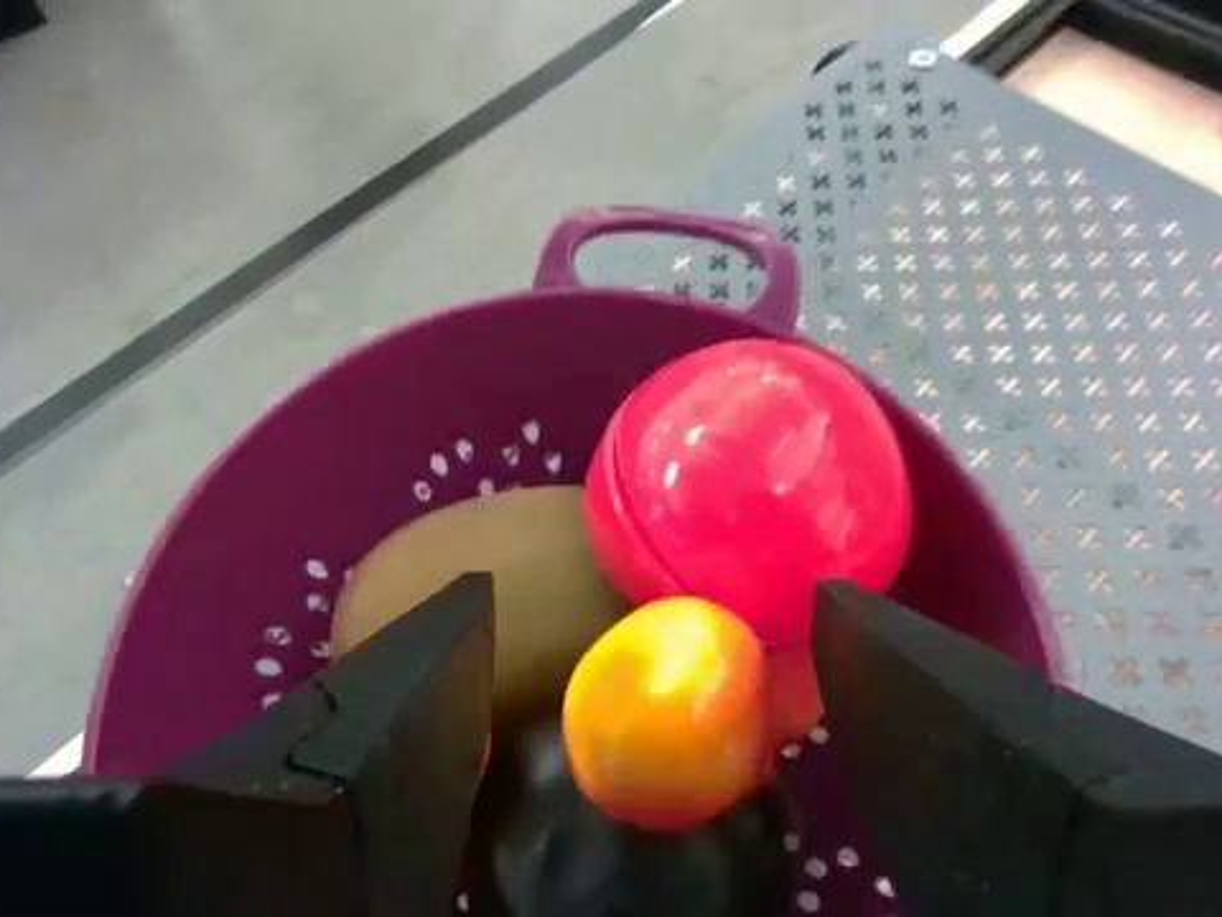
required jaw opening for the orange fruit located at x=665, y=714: 1.1 in
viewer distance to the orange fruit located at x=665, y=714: 4.2 in
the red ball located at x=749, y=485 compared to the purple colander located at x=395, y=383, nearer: the red ball
